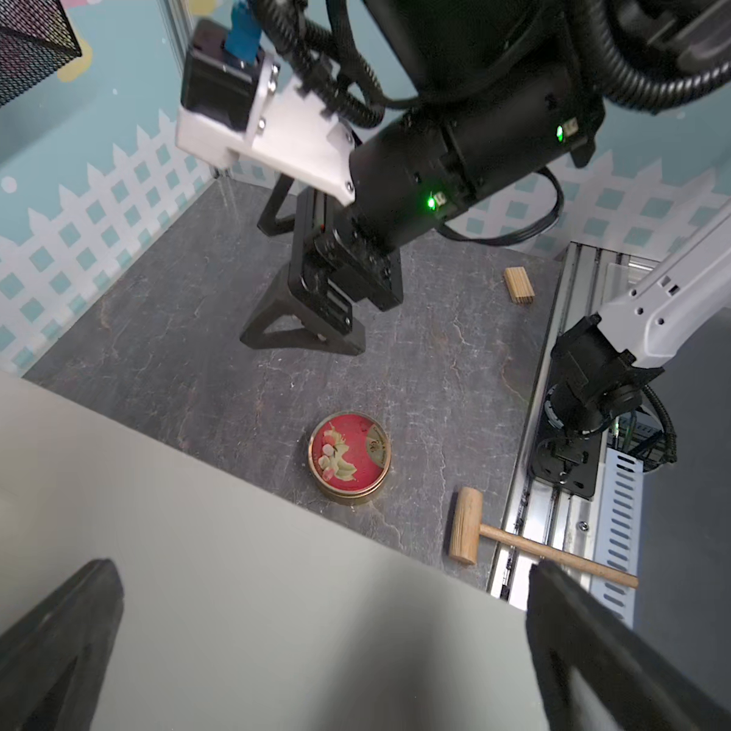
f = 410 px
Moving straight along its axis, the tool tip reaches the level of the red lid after 0.32 m.
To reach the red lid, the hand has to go right.
